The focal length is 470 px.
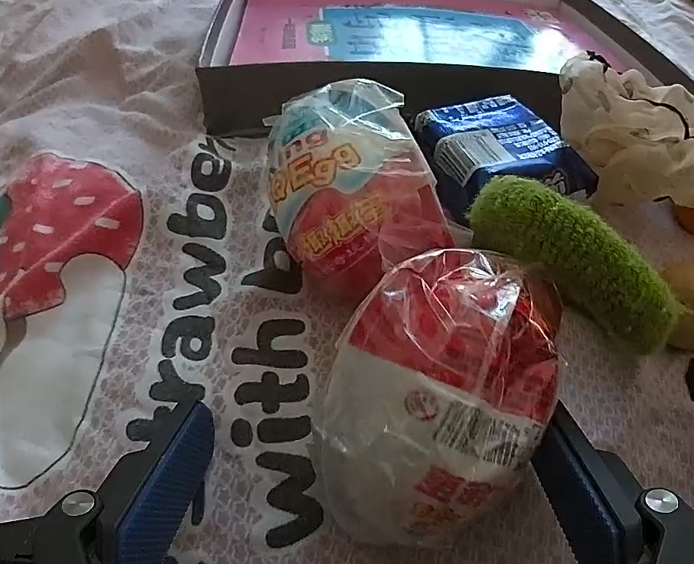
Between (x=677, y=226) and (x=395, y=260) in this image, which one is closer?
(x=395, y=260)

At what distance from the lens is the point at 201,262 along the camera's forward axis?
0.526ft

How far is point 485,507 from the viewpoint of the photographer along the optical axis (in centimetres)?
9.0

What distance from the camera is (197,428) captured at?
0.107 m

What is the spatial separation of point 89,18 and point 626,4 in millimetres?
601

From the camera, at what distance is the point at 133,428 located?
0.397ft

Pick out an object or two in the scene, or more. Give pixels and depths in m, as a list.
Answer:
- dark blue snack packet (497, 145): 0.175 m
- pink strawberry-print bed cover (23, 122): 0.208 m

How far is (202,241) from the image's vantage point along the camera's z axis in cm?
16.4

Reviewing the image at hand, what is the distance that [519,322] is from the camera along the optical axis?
9.2 cm

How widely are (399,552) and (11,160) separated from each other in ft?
0.768

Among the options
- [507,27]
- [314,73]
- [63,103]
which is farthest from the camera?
[507,27]

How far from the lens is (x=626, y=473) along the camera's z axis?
77mm

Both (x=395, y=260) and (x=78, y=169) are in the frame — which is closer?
(x=395, y=260)

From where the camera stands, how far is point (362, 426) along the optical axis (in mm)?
90

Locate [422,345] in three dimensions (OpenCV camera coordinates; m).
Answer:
(0.015, 0.012, 0.090)

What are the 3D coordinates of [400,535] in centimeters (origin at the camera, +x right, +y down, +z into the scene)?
(1.1, 5.5, 9.3)

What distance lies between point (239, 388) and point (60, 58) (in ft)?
0.914

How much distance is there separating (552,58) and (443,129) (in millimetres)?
187
